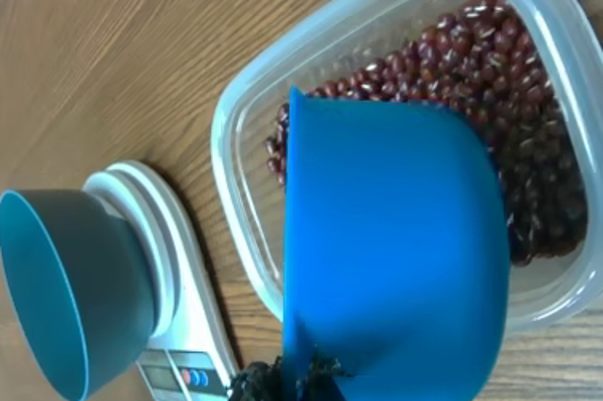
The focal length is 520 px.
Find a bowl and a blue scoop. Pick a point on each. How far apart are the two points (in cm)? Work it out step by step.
Bowl: at (72, 258), depth ≈ 33.3 cm
Blue scoop: at (395, 237), depth ≈ 10.3 cm
Difference in the image plane ≈ 16.8 cm
Depth difference = 33.3 − 10.3 = 23.0 cm
Straight-line distance = √(difference in the image plane² + depth difference²) = √(16.8² + 23.0²) = 28.5 cm
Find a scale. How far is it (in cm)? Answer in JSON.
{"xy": [186, 365], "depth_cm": 42.5}
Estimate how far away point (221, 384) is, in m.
0.39
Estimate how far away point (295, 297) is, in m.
0.10
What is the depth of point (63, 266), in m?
0.33
